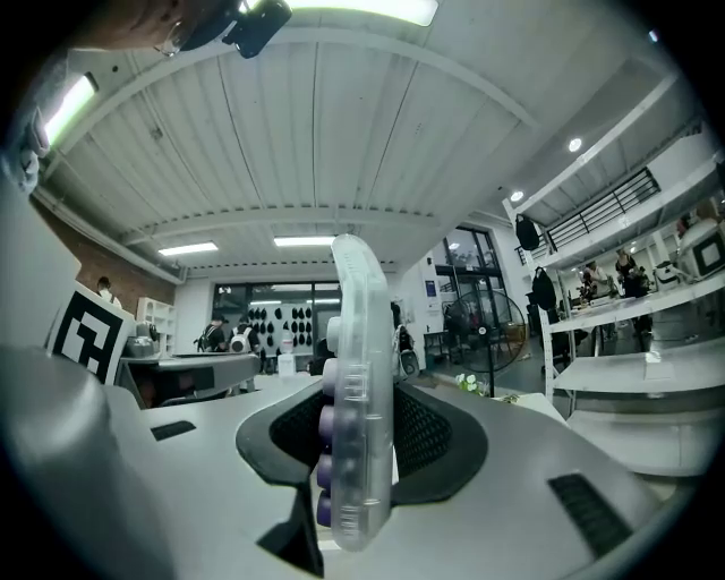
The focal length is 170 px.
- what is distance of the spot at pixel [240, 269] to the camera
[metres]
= 3.47
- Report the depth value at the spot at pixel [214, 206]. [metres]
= 1.71
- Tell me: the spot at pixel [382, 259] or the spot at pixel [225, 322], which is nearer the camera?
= spot at pixel [225, 322]
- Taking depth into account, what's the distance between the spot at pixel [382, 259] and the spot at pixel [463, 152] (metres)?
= 2.77
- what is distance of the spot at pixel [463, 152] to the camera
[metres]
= 1.39
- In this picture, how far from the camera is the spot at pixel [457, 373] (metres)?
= 2.66
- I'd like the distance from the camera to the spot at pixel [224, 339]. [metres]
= 2.40
